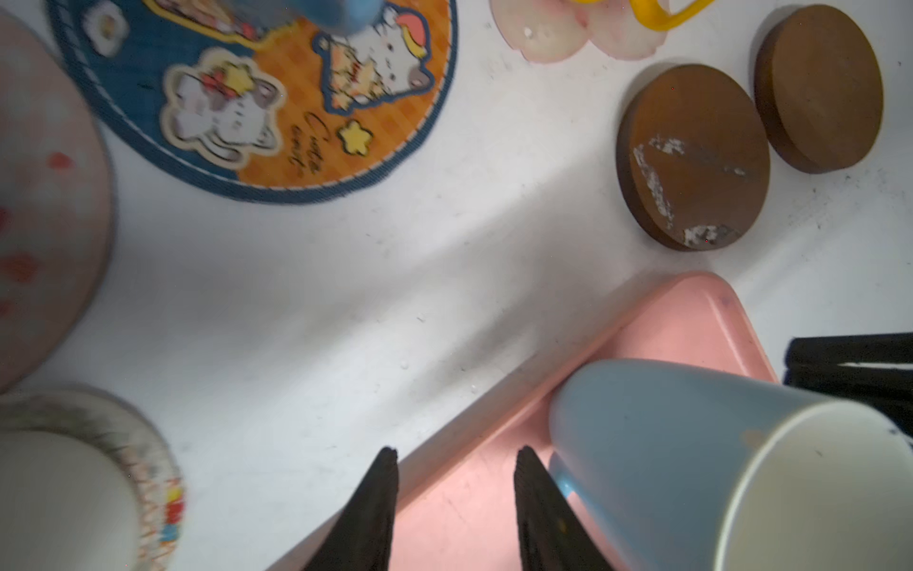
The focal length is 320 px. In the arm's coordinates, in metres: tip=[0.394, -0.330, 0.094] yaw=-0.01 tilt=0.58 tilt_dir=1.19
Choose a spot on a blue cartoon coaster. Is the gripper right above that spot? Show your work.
Blue cartoon coaster: pixel (277, 98)
Going straight down, the gripper lands at: (421, 391)
Offset right in the image ≈ -0.070 m
Offset up in the image ≈ 0.135 m
Image right, in the arm's axes = (cos(yaw), sin(yaw)) = (cos(-0.01), sin(-0.01)) = (1.000, -0.010)
Image up, in the arm's axes = (-sin(yaw), cos(yaw)) = (0.010, 1.000)
Move = offset right · image right + offset up · image up = -0.070 · (1.000, -0.010) + 0.135 · (0.010, 1.000) = (-0.069, 0.136) m
New position = tip + move = (0.394, -0.330) + (-0.069, 0.136) = (0.325, -0.194) m
Length of the move = √((-0.069)² + 0.136²) = 0.153 m
Lined up (within 0.02 m)? 0.153 ≥ 0.02, so no
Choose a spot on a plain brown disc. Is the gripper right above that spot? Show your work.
Plain brown disc: pixel (819, 88)
Going straight down, the gripper lands at: (421, 391)
Offset right in the image ≈ 0.275 m
Offset up in the image ≈ 0.183 m
Image right, in the arm's axes = (cos(yaw), sin(yaw)) = (cos(-0.01), sin(-0.01)) = (1.000, -0.010)
Image up, in the arm's axes = (-sin(yaw), cos(yaw)) = (0.010, 1.000)
Move = offset right · image right + offset up · image up = 0.275 · (1.000, -0.010) + 0.183 · (0.010, 1.000) = (0.277, 0.180) m
New position = tip + move = (0.394, -0.330) + (0.277, 0.180) = (0.671, -0.150) m
Length of the move = √(0.277² + 0.180²) = 0.330 m
Lined up (within 0.02 m)? 0.330 ≥ 0.02, so no
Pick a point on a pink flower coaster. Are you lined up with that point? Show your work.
Pink flower coaster: pixel (547, 34)
Going straight down, the gripper lands at: (421, 391)
Offset right in the image ≈ 0.072 m
Offset up in the image ≈ 0.190 m
Image right, in the arm's axes = (cos(yaw), sin(yaw)) = (cos(-0.01), sin(-0.01)) = (1.000, -0.010)
Image up, in the arm's axes = (-sin(yaw), cos(yaw)) = (0.010, 1.000)
Move = offset right · image right + offset up · image up = 0.072 · (1.000, -0.010) + 0.190 · (0.010, 1.000) = (0.074, 0.189) m
New position = tip + move = (0.394, -0.330) + (0.074, 0.189) = (0.468, -0.141) m
Length of the move = √(0.074² + 0.189²) = 0.203 m
Lined up (within 0.02 m)? 0.203 ≥ 0.02, so no
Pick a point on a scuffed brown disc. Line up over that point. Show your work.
Scuffed brown disc: pixel (691, 157)
Going straight down, the gripper lands at: (421, 391)
Offset right in the image ≈ 0.164 m
Offset up in the image ≈ 0.127 m
Image right, in the arm's axes = (cos(yaw), sin(yaw)) = (cos(-0.01), sin(-0.01)) = (1.000, -0.010)
Image up, in the arm's axes = (-sin(yaw), cos(yaw)) = (0.010, 1.000)
Move = offset right · image right + offset up · image up = 0.164 · (1.000, -0.010) + 0.127 · (0.010, 1.000) = (0.165, 0.125) m
New position = tip + move = (0.394, -0.330) + (0.165, 0.125) = (0.559, -0.205) m
Length of the move = √(0.165² + 0.125²) = 0.207 m
Lined up already (within 0.02 m)? 0.207 ≥ 0.02, so no
